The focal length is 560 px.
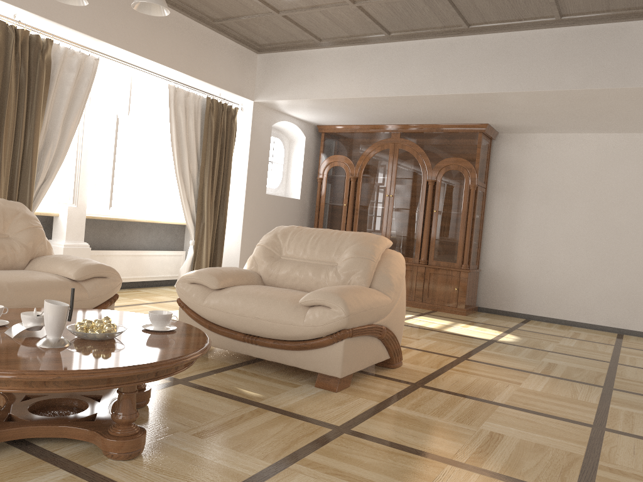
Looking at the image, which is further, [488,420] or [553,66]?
[553,66]

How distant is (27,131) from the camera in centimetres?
435

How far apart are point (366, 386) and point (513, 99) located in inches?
135

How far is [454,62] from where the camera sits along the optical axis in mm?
5379

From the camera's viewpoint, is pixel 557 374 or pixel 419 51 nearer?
pixel 557 374

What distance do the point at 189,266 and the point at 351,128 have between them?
2917mm

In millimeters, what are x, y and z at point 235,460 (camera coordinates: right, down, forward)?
(-328, 834, 2117)

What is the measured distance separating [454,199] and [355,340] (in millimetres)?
4026

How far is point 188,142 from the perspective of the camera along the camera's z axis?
599 centimetres

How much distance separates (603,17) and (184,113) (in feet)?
13.2

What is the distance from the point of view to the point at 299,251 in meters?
3.95

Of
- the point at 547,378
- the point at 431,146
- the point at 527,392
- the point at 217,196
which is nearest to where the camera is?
the point at 527,392

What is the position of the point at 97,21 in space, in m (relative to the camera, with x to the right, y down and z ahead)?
(-1.87, -1.84, 4.66)

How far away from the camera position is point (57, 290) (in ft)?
10.6

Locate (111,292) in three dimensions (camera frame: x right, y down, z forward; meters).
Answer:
(-1.33, 0.33, 3.54)

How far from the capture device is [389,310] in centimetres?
358

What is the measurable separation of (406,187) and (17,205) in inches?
182

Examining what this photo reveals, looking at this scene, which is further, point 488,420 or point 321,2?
point 321,2

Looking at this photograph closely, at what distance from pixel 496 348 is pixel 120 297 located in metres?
3.68

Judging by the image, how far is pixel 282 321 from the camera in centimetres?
324

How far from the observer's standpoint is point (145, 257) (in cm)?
638

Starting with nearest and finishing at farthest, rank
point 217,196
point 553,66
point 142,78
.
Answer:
point 553,66 < point 142,78 < point 217,196

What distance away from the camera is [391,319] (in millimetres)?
3659
